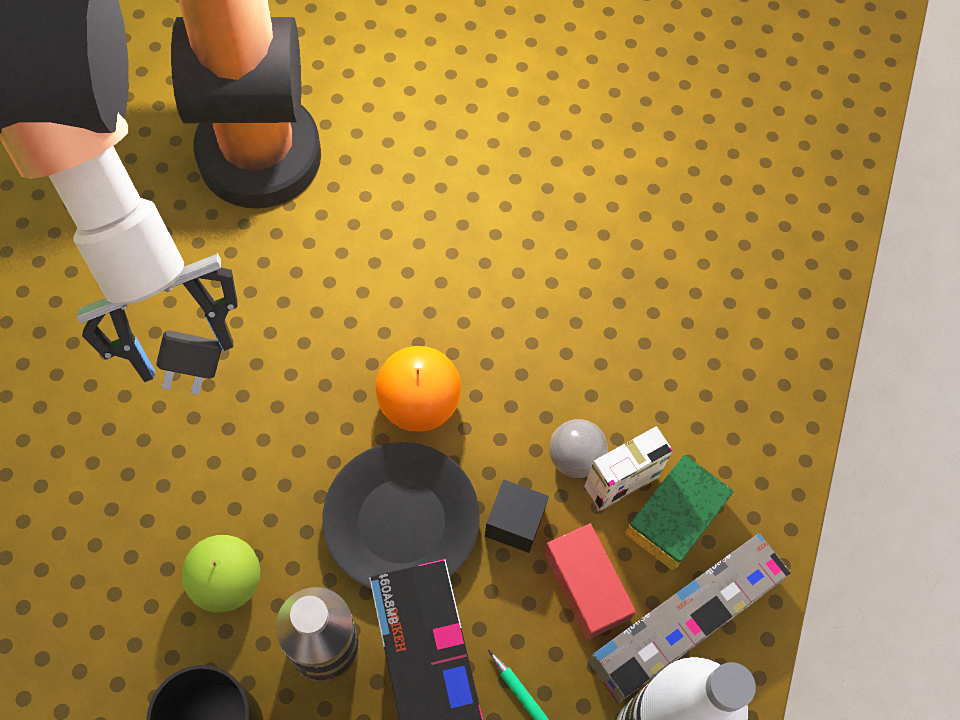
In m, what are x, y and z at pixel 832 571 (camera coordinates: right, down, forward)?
(0.556, 0.333, 1.853)

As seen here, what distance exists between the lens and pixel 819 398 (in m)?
1.198

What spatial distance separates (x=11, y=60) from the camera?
2.366 ft

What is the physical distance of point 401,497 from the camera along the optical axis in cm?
113.6

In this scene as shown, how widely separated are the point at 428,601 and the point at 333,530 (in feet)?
1.038

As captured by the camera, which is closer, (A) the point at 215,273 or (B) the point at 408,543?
(A) the point at 215,273

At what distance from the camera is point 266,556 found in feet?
3.649

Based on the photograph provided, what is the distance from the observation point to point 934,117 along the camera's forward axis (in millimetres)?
2215

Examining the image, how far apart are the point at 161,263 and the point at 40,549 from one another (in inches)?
16.46

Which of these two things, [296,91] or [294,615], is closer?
[294,615]

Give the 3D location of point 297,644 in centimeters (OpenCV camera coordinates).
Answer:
(-15.0, 23.4, 96.6)

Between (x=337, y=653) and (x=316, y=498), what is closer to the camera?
(x=337, y=653)

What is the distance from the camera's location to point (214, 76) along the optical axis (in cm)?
110.5

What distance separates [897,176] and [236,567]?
5.164ft

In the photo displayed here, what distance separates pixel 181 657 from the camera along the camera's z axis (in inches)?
42.20

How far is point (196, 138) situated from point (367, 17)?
0.265 m

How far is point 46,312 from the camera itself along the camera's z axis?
1.207 metres
